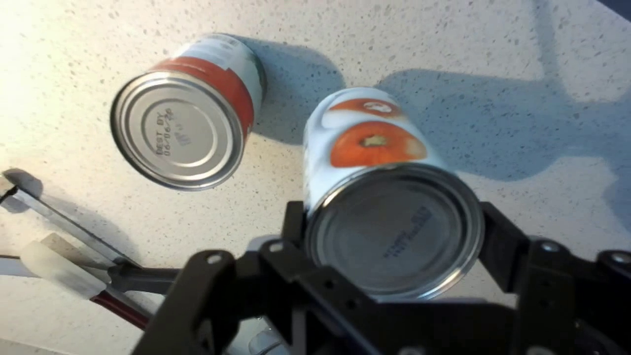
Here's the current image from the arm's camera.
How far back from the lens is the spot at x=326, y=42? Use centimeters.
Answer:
Somewhere near 28.6 cm.
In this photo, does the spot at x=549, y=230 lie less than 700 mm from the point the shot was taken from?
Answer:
Yes
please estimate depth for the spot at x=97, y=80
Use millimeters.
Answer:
Depth: 301 mm.
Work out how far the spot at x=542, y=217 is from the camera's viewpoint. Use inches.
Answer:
Roughly 14.9 in from the viewpoint.
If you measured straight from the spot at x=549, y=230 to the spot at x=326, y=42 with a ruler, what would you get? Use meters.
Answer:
Around 0.310 m.
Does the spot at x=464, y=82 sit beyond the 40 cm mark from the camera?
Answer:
No
